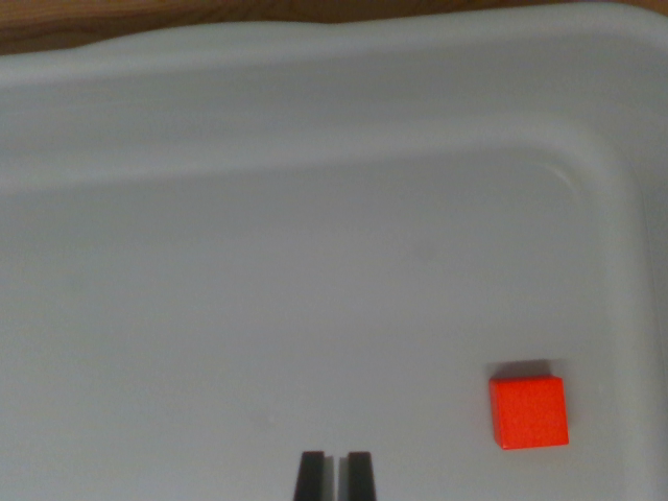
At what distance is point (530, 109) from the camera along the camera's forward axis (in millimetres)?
440

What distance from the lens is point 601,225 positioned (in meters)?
0.448

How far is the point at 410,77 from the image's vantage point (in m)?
0.392

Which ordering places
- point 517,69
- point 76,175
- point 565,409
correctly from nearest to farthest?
point 517,69 < point 565,409 < point 76,175

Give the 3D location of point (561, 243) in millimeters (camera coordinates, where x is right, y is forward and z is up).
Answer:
(156, 449, 10)

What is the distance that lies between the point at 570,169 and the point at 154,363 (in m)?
0.321

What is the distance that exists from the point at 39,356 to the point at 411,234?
27.4 cm

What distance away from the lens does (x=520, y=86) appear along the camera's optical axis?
418 mm

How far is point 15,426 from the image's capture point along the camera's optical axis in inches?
17.52

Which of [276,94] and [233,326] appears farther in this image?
[233,326]

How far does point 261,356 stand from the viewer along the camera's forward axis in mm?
446

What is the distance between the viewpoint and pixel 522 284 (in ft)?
1.469

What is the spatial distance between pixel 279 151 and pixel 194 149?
0.194 feet

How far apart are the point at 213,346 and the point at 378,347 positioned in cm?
11.6

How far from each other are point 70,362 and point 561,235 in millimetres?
354

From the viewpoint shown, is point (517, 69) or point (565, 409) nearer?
point (517, 69)

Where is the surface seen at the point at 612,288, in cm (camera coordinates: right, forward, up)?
(19.0, 44.6, -2.2)

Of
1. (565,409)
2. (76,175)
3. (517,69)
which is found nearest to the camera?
(517,69)

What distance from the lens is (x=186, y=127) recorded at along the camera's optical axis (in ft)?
1.420

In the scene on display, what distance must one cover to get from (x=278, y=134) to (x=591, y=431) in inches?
11.75

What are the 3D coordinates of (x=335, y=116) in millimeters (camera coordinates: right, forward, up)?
(-2, 443, 98)

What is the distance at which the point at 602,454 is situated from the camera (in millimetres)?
442
